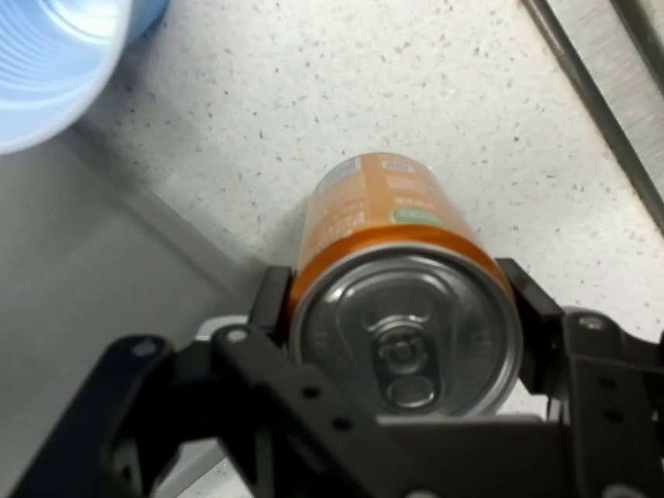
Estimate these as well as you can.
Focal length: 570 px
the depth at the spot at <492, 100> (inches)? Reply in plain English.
The distance between the lens and the spot at <492, 100> is 10.0in.
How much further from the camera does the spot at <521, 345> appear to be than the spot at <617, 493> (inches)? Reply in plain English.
Relative to the camera, the spot at <521, 345> is deeper than the spot at <617, 493> by 2.8in.
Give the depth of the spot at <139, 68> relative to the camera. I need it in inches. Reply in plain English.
As far as I can tell, the spot at <139, 68> is 9.4in from the camera.
